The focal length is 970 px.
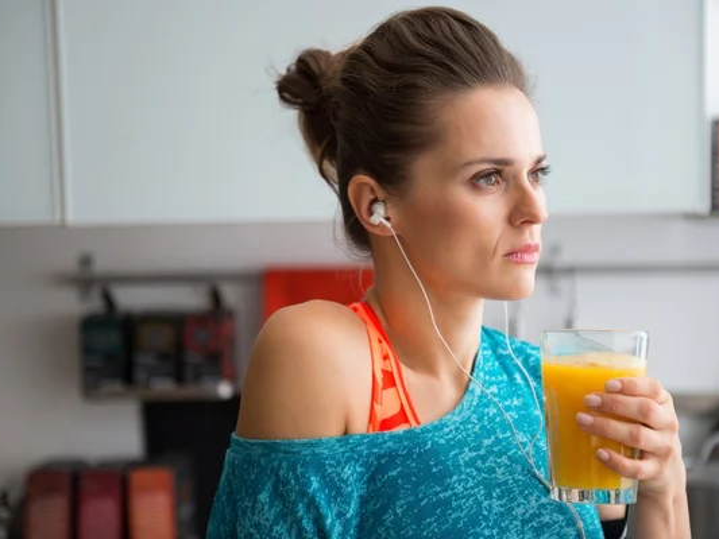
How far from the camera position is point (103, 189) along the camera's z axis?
2.04 metres

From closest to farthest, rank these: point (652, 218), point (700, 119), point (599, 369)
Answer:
1. point (599, 369)
2. point (700, 119)
3. point (652, 218)

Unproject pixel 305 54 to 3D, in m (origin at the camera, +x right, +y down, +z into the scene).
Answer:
(-0.07, -0.26, 1.17)

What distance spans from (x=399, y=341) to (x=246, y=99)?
1136 mm

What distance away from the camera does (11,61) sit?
6.75 ft

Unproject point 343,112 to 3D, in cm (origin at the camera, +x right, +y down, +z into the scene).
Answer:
(-2, -17, 107)

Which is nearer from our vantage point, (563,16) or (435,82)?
(435,82)

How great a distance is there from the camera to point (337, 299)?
237 centimetres

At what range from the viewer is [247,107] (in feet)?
6.73

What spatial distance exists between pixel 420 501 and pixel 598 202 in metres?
1.23

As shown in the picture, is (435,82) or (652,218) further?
(652,218)

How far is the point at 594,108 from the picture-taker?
202 centimetres

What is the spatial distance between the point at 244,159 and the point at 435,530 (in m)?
1.25

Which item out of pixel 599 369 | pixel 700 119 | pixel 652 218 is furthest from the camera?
pixel 652 218

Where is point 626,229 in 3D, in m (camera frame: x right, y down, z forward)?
(0.66, -0.10, 2.40)

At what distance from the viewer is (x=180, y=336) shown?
234 centimetres

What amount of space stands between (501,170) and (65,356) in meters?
1.75

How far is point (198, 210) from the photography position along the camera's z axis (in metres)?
2.04

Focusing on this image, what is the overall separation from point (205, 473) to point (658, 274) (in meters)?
1.23

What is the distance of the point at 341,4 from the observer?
2035mm

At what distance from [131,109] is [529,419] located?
129 centimetres

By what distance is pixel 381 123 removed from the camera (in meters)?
1.03

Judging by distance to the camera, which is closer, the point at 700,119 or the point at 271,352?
the point at 271,352
